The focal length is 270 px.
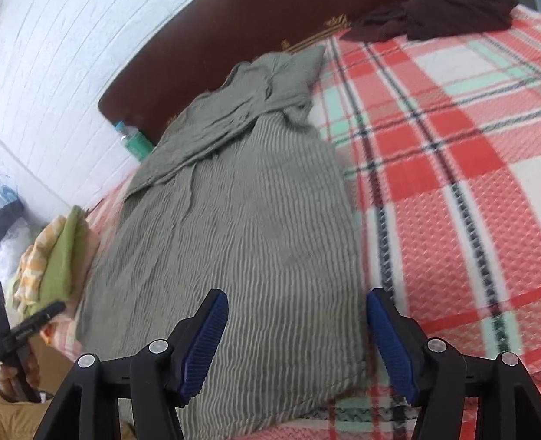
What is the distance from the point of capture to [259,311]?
0.156 meters

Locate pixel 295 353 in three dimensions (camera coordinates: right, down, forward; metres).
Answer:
(0.012, 0.071, 0.129)

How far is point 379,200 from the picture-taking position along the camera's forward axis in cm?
16.0

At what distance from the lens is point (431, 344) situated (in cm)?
6.6

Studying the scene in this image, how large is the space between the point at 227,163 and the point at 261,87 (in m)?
0.147

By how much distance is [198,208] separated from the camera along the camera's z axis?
0.945 ft

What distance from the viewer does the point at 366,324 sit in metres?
0.120

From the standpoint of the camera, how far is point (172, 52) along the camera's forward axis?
1.650 feet

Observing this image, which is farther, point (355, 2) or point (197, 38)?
point (197, 38)

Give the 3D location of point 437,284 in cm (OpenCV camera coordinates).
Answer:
(8.0, 3.1, 10.8)

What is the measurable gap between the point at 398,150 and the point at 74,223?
2.133 ft

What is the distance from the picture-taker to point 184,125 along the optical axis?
1.718 ft

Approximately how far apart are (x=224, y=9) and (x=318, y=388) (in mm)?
622

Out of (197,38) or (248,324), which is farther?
(197,38)

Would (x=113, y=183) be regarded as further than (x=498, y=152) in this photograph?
Yes

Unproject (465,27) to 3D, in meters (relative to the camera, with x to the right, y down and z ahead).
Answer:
(0.231, -0.242, 0.195)

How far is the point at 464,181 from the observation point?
12.6 centimetres

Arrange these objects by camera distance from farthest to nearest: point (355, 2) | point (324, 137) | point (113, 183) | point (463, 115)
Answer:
point (113, 183)
point (355, 2)
point (324, 137)
point (463, 115)

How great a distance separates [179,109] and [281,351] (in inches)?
25.65

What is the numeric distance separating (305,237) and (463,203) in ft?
0.332

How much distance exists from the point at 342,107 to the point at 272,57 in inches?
9.12

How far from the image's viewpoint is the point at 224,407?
12.9 cm

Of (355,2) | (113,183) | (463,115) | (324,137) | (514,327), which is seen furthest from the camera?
(113,183)
